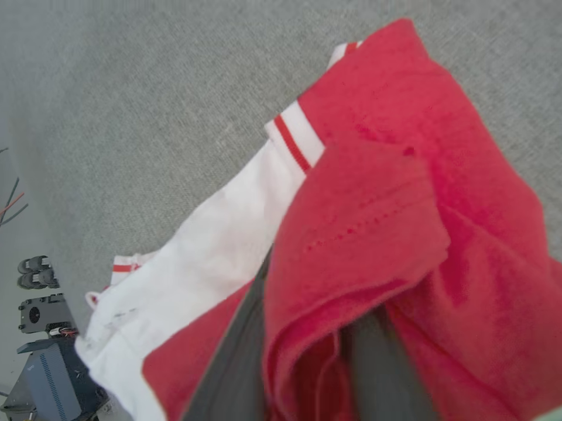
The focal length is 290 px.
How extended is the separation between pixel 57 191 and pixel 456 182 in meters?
0.230

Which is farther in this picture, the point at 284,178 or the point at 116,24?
the point at 116,24

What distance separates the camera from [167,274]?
0.398ft

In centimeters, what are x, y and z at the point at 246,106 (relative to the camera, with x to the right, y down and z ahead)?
(-1.6, -4.8, 13.4)

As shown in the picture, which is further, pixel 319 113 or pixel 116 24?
pixel 116 24

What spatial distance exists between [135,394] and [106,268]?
78mm

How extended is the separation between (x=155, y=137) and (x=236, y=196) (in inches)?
2.84

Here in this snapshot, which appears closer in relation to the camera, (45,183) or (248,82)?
(248,82)

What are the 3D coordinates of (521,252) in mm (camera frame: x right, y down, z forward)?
(69, 12, 77)

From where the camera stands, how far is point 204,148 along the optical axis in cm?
14.2

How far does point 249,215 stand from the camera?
0.113m

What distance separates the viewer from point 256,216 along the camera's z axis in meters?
0.112

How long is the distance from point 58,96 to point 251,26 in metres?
0.151

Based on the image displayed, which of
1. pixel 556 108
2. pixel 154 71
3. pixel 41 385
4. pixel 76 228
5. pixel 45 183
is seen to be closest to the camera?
pixel 556 108

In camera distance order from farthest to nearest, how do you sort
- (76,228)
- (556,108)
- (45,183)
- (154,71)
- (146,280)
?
(45,183) > (76,228) > (154,71) > (146,280) > (556,108)

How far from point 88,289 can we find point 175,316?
9.1cm

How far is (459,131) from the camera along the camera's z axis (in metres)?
0.088

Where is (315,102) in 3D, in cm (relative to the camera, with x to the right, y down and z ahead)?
(1.2, -3.9, 10.3)

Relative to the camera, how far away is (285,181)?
0.357 feet

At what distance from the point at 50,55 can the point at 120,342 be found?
21.6 centimetres

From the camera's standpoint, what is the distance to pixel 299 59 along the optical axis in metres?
0.126

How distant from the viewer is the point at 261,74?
0.133 m

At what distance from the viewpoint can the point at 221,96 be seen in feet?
0.461
